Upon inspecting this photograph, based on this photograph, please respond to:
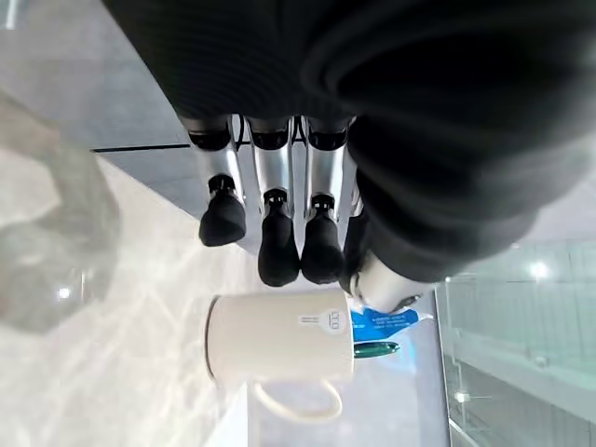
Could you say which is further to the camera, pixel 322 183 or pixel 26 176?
pixel 322 183

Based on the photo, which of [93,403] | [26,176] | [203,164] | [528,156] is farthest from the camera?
[203,164]

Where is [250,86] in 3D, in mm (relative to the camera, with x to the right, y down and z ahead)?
(-13, -36, 68)

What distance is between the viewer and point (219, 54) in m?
0.061

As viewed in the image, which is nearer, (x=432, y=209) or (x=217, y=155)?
(x=432, y=209)

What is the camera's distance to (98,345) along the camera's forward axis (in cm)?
10.7

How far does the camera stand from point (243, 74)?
0.065 meters

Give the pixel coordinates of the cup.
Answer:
(279, 337)

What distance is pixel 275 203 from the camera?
151 mm

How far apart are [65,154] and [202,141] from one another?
0.151 ft

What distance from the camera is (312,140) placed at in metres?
0.121

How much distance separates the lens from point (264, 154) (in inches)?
5.29

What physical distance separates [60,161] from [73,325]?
0.175 feet

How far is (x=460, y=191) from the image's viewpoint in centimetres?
5.6

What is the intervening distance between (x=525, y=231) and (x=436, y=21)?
4.6 centimetres

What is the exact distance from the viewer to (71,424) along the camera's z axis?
93mm

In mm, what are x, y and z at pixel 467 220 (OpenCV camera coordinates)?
(34, -4, 62)
